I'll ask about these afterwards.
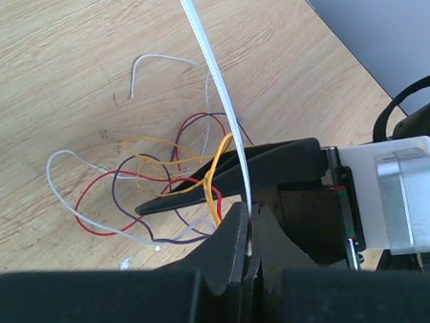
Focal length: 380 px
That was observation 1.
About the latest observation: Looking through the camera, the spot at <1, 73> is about 363 mm away.
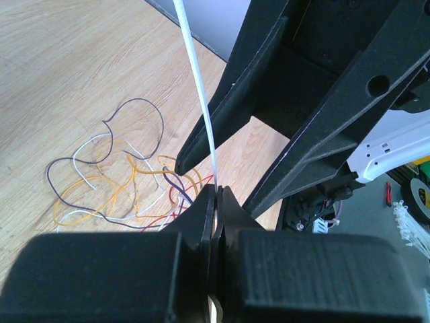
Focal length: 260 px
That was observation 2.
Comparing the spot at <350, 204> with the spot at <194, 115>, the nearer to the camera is the spot at <194, 115>.
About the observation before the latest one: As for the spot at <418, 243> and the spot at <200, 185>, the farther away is the spot at <200, 185>.
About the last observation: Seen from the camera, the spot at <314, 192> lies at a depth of 566 mm.
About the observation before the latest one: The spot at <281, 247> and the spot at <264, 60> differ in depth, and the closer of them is the spot at <281, 247>.
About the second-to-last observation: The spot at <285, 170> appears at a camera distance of 201 mm.
